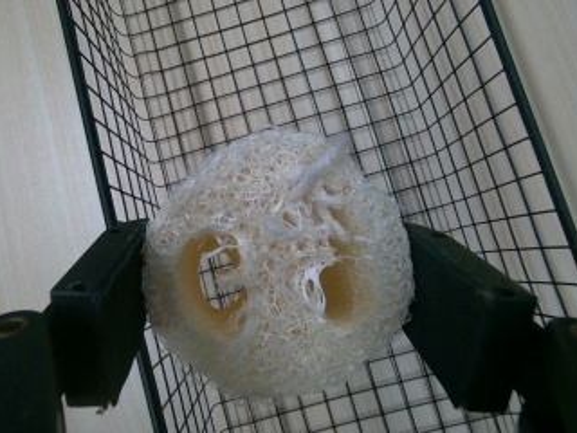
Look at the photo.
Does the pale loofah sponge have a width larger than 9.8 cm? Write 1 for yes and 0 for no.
0

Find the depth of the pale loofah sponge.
about 7.1 cm

